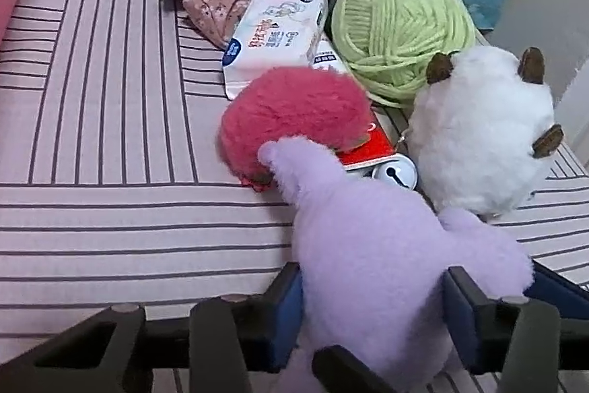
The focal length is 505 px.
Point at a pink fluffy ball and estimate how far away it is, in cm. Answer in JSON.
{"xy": [291, 122], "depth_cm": 20.1}
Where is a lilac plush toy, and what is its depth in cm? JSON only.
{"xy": [365, 243], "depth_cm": 15.1}
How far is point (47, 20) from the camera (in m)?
0.235
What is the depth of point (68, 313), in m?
0.138
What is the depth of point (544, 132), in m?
0.217
